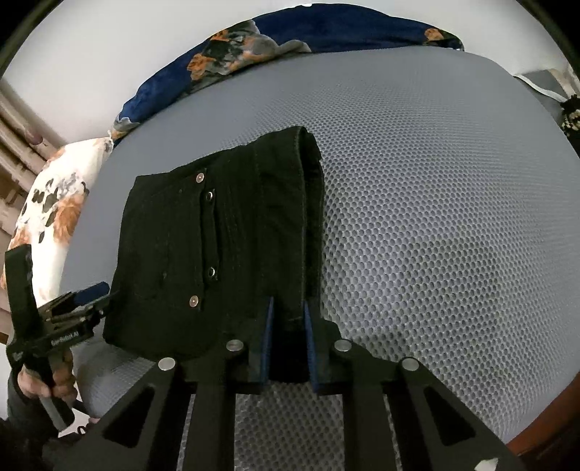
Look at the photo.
Q1. I'm trying to figure out how much farther back the spot at x=389, y=126 is than the spot at x=314, y=436. Any idea? Answer in mm.
A1. 95

Q2. I'm trying to figure out how much farther back the spot at x=239, y=57 is than the spot at x=115, y=328. Any idea? Answer in mm.
A2. 160

Q3. I'm trying to figure out how much farther back the spot at x=214, y=63 is than the spot at x=178, y=170. Any idea? Answer in mm.
A3. 154

Q4. How far off is the spot at x=413, y=244 from the spot at x=178, y=170? Answer in mm.
A4. 243

Q5. I need the actual distance from the spot at x=239, y=57 to the spot at x=115, y=328, not the on-screen one. Answer in mm.
A5. 553

